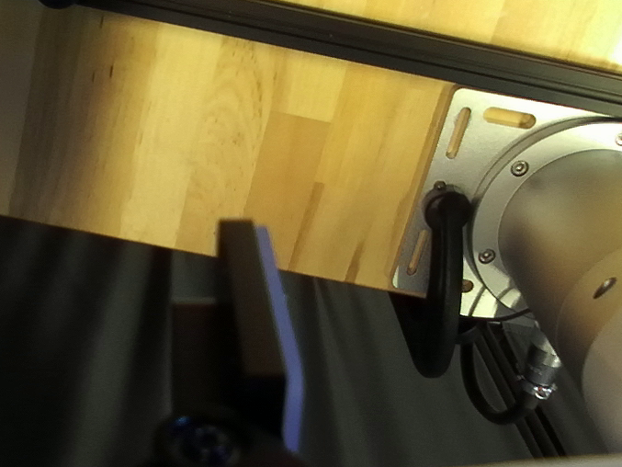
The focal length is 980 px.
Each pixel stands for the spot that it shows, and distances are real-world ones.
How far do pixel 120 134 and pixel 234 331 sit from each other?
1.458 feet

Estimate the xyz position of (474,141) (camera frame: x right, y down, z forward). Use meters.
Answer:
(0.088, -0.051, 0.568)

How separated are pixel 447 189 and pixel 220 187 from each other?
5.04 inches

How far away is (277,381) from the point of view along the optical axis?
10.9cm

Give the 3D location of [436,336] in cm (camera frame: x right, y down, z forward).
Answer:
(7.0, 5.9, 58.1)

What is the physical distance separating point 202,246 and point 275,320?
467mm

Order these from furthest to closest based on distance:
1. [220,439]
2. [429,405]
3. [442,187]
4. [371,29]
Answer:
[429,405], [442,187], [371,29], [220,439]

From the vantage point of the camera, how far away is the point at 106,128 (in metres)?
0.544

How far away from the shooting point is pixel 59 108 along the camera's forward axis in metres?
0.536

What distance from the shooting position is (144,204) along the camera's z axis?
56.6cm

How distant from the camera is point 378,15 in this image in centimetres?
53.6

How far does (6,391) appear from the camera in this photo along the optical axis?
839 millimetres

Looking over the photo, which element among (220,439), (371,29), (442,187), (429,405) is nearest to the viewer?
(220,439)

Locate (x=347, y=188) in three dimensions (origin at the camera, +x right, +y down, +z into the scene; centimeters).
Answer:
(1.9, -2.5, 57.5)

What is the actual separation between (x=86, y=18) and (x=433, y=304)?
0.825ft

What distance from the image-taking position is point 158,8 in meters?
0.515

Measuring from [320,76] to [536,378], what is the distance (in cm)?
21.8

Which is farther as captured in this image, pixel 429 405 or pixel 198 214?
pixel 429 405

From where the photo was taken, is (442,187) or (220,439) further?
(442,187)

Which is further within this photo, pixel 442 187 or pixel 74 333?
pixel 74 333

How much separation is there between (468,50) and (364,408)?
0.426 m

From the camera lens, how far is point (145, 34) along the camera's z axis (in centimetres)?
52.4

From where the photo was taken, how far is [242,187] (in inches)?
22.38
